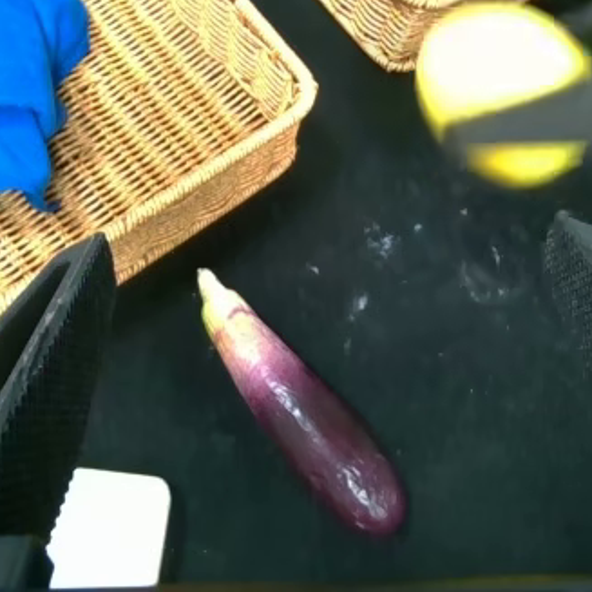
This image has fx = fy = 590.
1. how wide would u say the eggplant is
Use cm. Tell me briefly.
The eggplant: about 3.8 cm.
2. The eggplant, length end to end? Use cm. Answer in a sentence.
My estimate is 17.1 cm.
